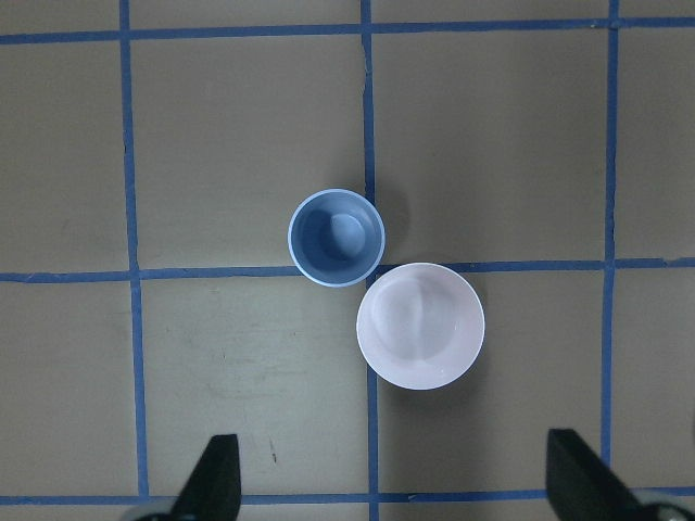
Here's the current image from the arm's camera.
the cup at [337, 236], width
In cm, please. A rough figure will do. -> 9cm
depth from camera for the cup at [337, 236]
In cm, please. A rough figure will do. -> 51cm
